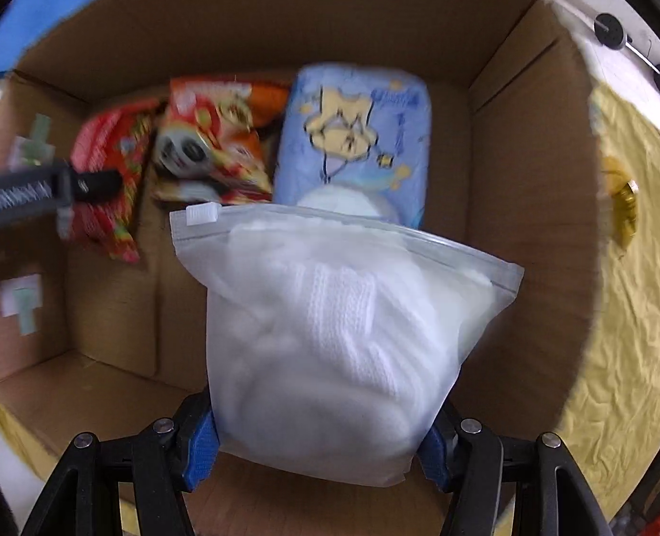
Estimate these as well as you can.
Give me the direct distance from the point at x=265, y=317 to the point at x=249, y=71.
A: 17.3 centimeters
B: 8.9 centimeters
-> A
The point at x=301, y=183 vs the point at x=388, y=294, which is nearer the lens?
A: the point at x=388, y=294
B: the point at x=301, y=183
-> A
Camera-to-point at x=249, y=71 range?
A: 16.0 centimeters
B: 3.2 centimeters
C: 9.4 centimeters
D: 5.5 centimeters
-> A
